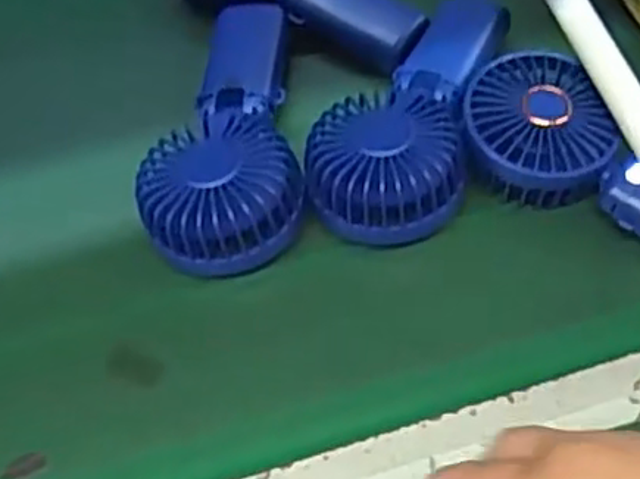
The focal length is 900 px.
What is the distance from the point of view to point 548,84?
482 millimetres

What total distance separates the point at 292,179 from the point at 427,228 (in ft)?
0.25

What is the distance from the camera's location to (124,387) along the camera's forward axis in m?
0.46

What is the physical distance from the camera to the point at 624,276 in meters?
0.47

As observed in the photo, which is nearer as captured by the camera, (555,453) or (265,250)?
(555,453)

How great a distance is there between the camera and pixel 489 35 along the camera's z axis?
547mm

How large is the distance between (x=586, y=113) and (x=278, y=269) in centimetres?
18.6

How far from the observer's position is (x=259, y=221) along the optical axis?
1.538ft

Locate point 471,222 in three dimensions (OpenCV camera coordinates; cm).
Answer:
(8.5, -0.9, 49.8)

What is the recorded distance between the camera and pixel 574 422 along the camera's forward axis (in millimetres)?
423

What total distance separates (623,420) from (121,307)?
259mm

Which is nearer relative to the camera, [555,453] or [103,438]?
[555,453]

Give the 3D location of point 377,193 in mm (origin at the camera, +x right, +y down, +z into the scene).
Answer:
(30, -24, 465)

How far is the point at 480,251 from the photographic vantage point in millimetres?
491

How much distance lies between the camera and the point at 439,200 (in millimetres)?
472

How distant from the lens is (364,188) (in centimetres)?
46.6

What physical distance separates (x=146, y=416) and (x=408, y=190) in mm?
175

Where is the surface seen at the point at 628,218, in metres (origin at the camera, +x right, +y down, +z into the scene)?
(0.164, -0.011, 0.467)

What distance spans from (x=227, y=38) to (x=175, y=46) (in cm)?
7.0
